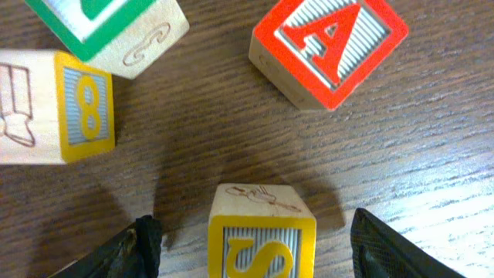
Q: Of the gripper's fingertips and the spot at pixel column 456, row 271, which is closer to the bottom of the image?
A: The spot at pixel column 456, row 271.
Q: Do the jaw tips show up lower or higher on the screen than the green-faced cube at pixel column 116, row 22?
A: Lower.
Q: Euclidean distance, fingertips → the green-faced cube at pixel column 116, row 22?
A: About 7.8cm.
